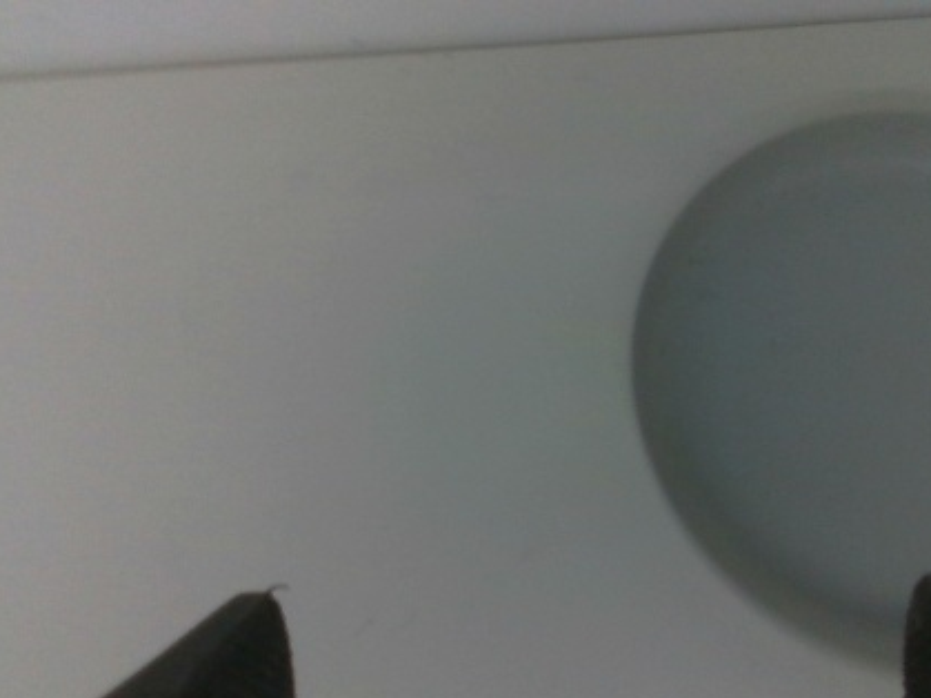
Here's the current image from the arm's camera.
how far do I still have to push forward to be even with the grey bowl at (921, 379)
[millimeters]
Approximately 218 mm.

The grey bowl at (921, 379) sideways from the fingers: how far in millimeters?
Right by 117 mm.

